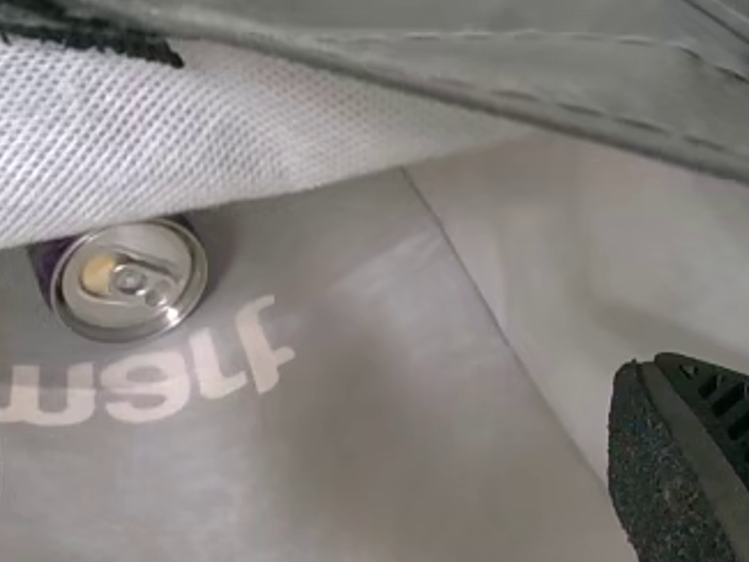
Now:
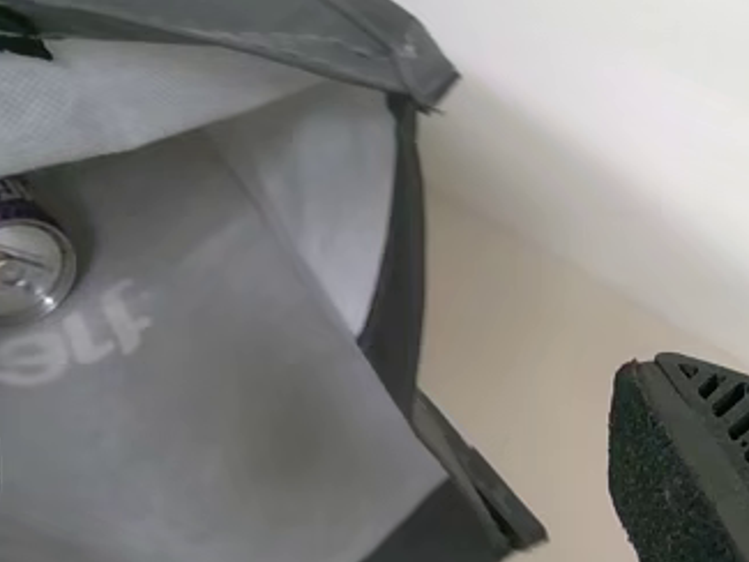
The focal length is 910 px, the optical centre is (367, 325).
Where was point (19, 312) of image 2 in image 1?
[136, 325]
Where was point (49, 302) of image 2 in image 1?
[172, 316]
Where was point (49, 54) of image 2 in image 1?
[177, 57]
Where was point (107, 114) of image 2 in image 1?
[263, 147]
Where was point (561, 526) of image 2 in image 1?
out of view
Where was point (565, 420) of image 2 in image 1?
out of view
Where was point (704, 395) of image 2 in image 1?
on the gripper
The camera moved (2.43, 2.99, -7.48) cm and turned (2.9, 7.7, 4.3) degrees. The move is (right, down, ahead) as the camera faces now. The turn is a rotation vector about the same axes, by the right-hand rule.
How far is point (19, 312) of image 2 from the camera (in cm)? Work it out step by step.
Same point in image 1: (136, 325)
Lens distortion: small
Without the rotation = (136, 325) rotated by (-2.9, -7.7, -4.3) degrees = (2, 395)
Shift in y = 395 - 312 = 83 px
Pixels from centre = 395 - 325 = 70 px
Depth = (focal length × move down - pixels from centre × move ahead) / shift = (910 × 2.99 - 70 × (-7.48)) / 83 = (2720.9 - (-523.6)) / 83 = 3244.5 / 83 = 39.1 cm
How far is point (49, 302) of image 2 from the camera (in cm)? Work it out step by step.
Same point in image 1: (172, 316)
Lens distortion: small
Without the rotation = (172, 316) rotated by (-2.9, -7.7, -4.3) degrees = (41, 383)
Shift in y = 383 - 302 = 81 px
Pixels from centre = 383 - 325 = 58 px
Depth = (focal length × move down - pixels from centre × move ahead) / shift = (910 × 2.99 - 58 × (-7.48)) / 81 = (2720.9 - (-433.84)) / 81 = 3154.74 / 81 = 38.9 cm
